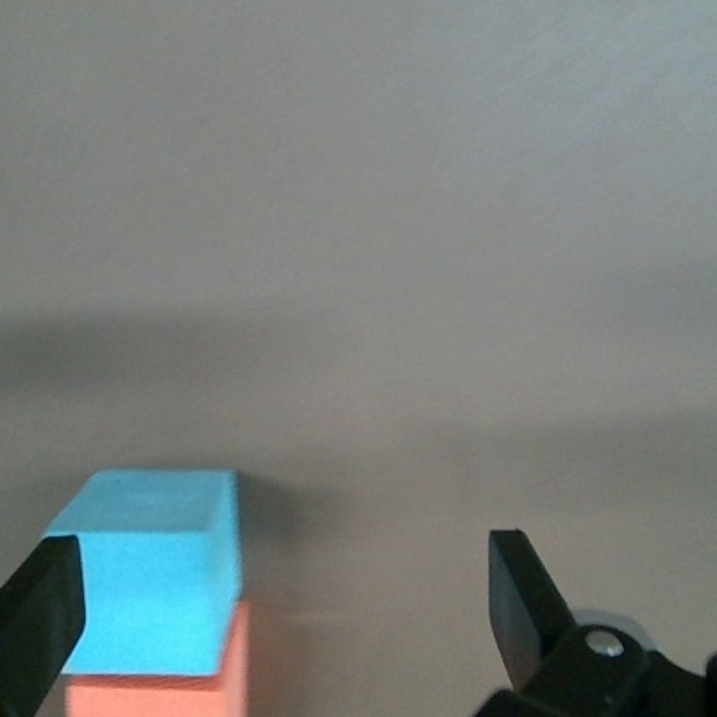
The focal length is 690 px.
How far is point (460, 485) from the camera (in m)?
0.30
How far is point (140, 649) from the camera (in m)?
0.25
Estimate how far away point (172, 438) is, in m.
0.30
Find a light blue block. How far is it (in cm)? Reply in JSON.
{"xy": [156, 530], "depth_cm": 24.8}
